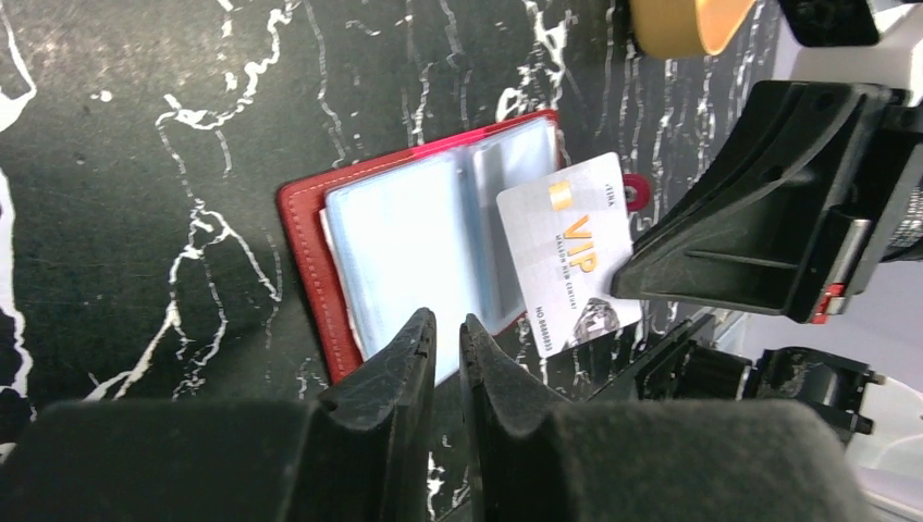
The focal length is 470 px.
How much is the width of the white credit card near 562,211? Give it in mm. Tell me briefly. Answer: Looks like 54mm.
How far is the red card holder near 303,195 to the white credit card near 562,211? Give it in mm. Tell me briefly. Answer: Estimated: 104mm.
